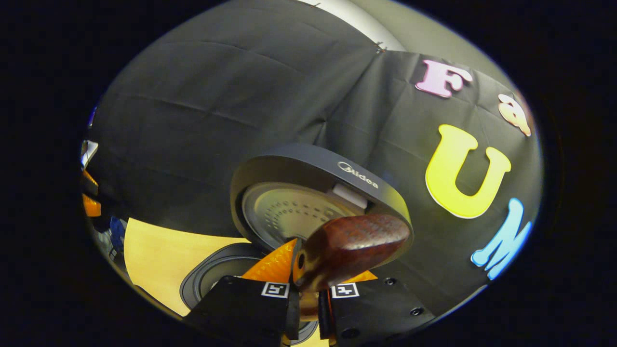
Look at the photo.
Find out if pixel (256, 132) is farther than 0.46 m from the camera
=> yes
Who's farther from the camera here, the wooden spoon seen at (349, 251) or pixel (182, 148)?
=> It's pixel (182, 148).
